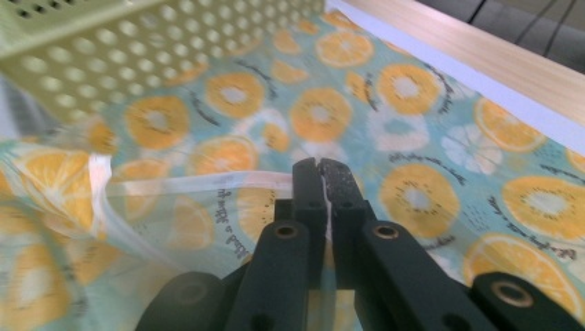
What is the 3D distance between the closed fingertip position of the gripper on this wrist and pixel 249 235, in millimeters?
88

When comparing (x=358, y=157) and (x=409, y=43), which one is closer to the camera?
(x=358, y=157)

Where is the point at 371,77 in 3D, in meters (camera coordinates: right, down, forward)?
(0.064, -0.070, 0.239)

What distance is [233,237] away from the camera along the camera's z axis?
7.24 inches

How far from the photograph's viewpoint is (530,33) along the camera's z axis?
4.274ft

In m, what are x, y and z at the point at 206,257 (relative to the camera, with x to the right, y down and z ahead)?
(-0.051, 0.055, 0.178)

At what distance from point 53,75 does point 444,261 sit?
26.7 cm

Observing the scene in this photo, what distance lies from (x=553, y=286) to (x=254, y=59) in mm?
253

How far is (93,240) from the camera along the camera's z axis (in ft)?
0.59

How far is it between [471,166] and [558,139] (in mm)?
78

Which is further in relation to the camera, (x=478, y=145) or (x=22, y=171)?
(x=478, y=145)

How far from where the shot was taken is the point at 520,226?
6.97 inches

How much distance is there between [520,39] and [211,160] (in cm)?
164.4

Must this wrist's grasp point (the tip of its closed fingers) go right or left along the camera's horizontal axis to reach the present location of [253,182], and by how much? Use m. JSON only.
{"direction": "left", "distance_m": 0.035}

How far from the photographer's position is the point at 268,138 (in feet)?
0.74

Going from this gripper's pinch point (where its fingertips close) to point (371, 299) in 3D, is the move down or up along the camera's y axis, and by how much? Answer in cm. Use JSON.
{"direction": "down", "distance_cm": 2.3}

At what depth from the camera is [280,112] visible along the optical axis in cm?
23.8

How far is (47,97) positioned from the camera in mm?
199

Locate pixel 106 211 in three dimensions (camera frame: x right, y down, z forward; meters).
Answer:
(-0.115, 0.029, 0.185)

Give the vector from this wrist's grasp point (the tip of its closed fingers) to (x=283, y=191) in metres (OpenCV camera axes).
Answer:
(-0.014, 0.011, 0.088)

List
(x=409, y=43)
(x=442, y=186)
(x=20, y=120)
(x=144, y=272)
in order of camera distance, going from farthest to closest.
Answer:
(x=409, y=43), (x=20, y=120), (x=442, y=186), (x=144, y=272)

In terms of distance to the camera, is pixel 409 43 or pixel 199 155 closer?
pixel 199 155

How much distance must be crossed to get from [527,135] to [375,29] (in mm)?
176

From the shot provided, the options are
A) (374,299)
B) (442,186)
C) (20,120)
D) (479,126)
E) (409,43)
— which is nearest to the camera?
(374,299)

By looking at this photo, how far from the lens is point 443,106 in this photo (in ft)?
0.74

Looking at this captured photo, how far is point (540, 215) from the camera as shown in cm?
18.0

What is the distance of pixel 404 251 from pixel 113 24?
221 mm
